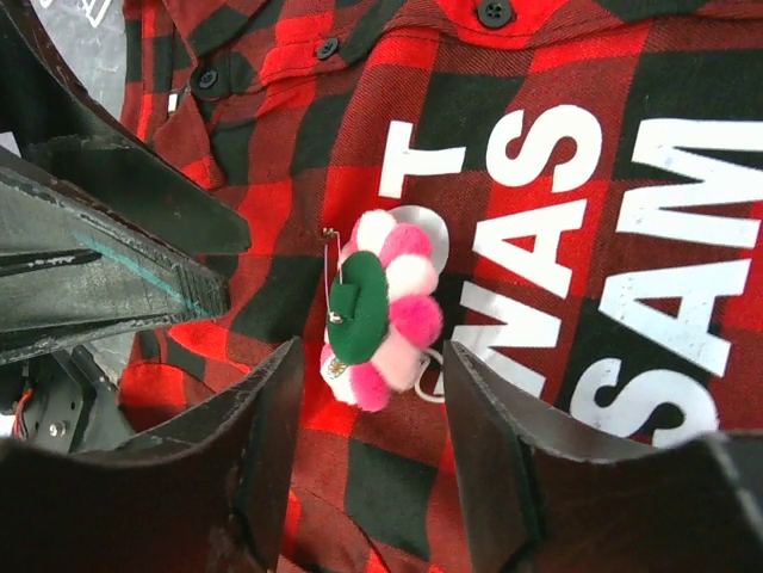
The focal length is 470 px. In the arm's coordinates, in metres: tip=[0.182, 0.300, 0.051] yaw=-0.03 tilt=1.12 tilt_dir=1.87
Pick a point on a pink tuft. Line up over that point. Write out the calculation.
Pink tuft: pixel (414, 315)
Going straight down, the gripper lands at: (389, 353)
Offset right in the picture ≈ 0.010 m
Offset up in the picture ≈ 0.011 m
Picture right, in the arm's axes = (cos(yaw), sin(yaw)) = (cos(-0.03), sin(-0.03)) = (1.000, -0.030)
Picture up, in the arm's axes = (-sin(yaw), cos(yaw)) = (0.030, 1.000)
Move = offset right × picture right + offset up × picture up = 0.010 × (1.000, -0.030) + 0.011 × (0.030, 1.000) = (0.010, 0.011) m
New position = tip + move = (0.182, 0.300) + (0.010, 0.011) = (0.192, 0.311) m
Distance to move = √(0.010² + 0.011²) = 0.015 m
Lined up before moving (within 0.02 m)? 0.015 < 0.02, so yes
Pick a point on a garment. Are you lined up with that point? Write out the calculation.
Garment: pixel (578, 140)
Going straight down, the gripper lands at: (389, 353)
Offset right in the picture ≈ 0.060 m
Offset up in the picture ≈ 0.070 m
Picture right, in the arm's axes = (cos(yaw), sin(yaw)) = (cos(-0.03), sin(-0.03)) = (1.000, -0.030)
Picture up, in the arm's axes = (-sin(yaw), cos(yaw)) = (0.030, 1.000)
Move = offset right × picture right + offset up × picture up = 0.060 × (1.000, -0.030) + 0.070 × (0.030, 1.000) = (0.062, 0.068) m
New position = tip + move = (0.182, 0.300) + (0.062, 0.068) = (0.244, 0.368) m
Distance to move = √(0.062² + 0.068²) = 0.092 m
Lined up (within 0.02 m)? 0.092 ≥ 0.02, so no
